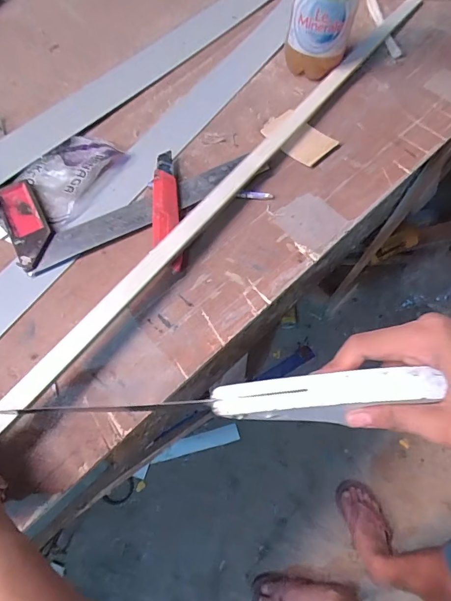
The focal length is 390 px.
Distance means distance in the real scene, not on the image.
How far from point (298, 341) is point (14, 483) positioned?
1.042 metres

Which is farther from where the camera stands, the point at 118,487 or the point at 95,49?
the point at 118,487

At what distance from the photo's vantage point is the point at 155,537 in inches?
40.64

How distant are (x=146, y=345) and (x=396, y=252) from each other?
1.208 m

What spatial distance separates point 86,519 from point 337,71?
3.769 ft

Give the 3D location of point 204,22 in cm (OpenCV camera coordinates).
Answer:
(-3.3, -42.8, 60.1)

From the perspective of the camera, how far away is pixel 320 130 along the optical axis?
51.8 centimetres

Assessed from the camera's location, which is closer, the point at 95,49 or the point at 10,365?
the point at 10,365

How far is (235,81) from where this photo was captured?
62.4cm

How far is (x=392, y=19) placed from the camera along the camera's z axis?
61.2 cm

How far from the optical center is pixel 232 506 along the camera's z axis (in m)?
1.067

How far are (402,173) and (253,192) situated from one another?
197mm

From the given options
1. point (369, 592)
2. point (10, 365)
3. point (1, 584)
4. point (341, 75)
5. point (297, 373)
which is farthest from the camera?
point (297, 373)

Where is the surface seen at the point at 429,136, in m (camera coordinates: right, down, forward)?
(0.273, -0.219, 0.522)

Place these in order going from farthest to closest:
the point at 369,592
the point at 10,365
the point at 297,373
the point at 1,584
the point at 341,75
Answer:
1. the point at 297,373
2. the point at 369,592
3. the point at 341,75
4. the point at 10,365
5. the point at 1,584

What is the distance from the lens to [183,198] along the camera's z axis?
1.509 ft

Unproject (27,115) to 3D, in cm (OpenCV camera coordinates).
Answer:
(-26.6, -24.9, 52.4)

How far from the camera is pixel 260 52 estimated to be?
64.4cm

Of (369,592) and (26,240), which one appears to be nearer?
(26,240)

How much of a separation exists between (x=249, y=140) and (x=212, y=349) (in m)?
0.295

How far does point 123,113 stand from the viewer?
0.519 meters

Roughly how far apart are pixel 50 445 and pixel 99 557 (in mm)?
871

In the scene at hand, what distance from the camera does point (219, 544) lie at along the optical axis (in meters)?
1.032
